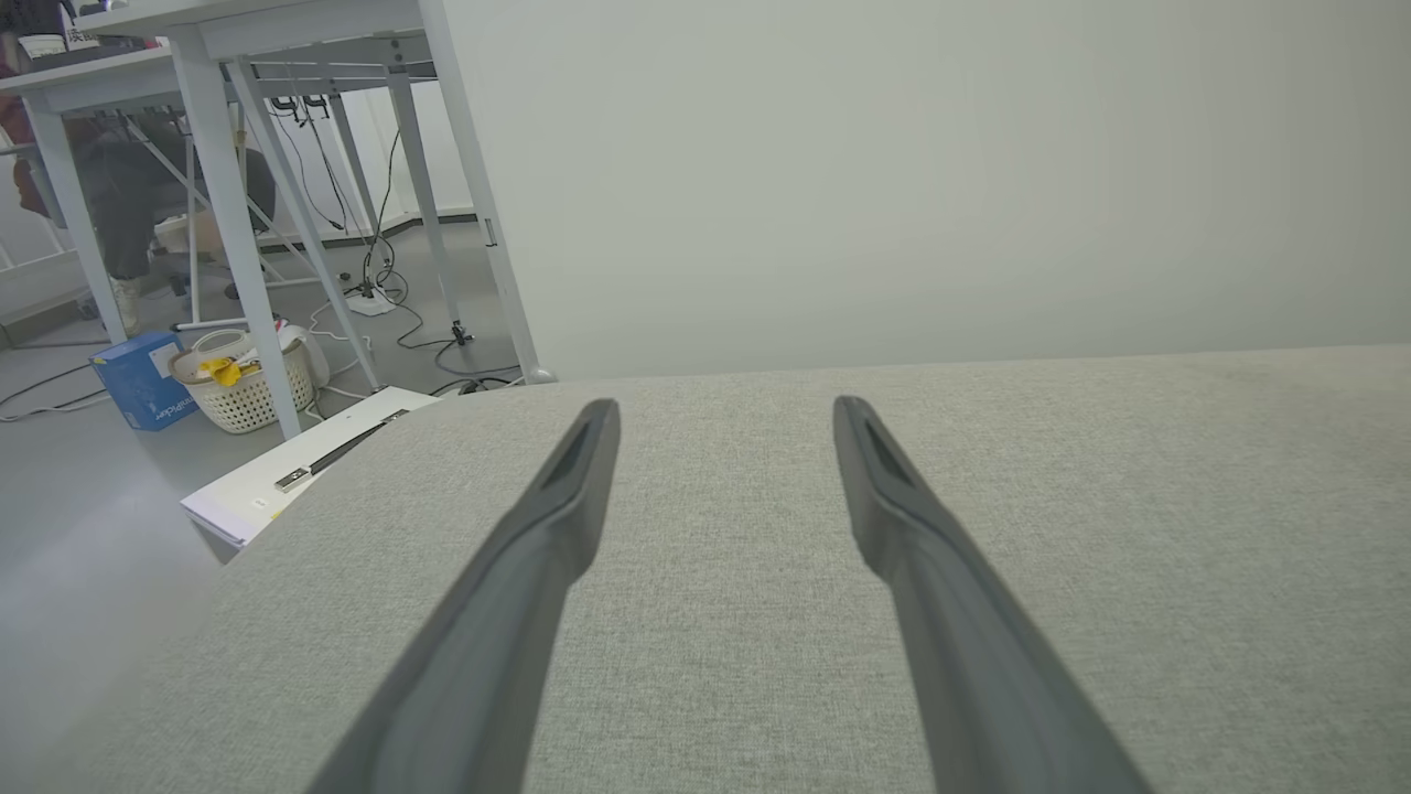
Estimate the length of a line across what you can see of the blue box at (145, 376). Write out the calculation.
Real size ~ 18.8 cm
Edges: (130, 340), (166, 424)
Size in pixels = sqrt((166 - 130)**2 + (424 - 340)**2) = 91 px
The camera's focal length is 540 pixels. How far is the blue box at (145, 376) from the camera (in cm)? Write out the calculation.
Depth = focal length * real size / size in pixels = 540 * 18.8 / 91 = 111.6 cm
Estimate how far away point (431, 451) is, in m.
0.375
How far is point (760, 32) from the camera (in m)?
0.487
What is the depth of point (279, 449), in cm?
71.4
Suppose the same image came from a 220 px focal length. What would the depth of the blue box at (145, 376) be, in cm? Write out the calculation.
Depth = focal length * real size / size in pixels = 220 * 18.8 / 91 = 45.5 cm
